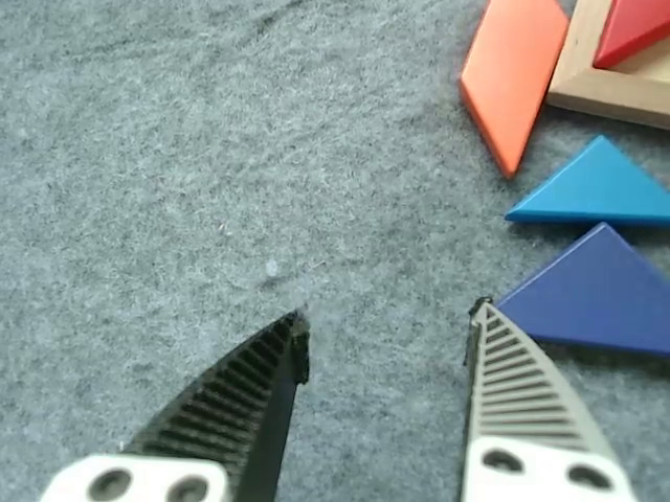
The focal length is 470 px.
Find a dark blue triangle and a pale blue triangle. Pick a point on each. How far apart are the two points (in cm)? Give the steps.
Dark blue triangle: at (597, 294), depth: about 12.6 cm
Pale blue triangle: at (597, 188), depth: about 13.1 cm
Gap in the image plane: about 2.9 cm
Depth gap = 13.1 - 12.6 = 0.5 cm
Straight-line distance = sqrt(gap in the image plane^2 + depth gap^2) = sqrt(2.9^2 + 0.5^2) = 2.9 cm
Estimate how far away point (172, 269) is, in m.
0.171
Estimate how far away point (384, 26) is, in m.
0.165
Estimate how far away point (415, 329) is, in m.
0.146
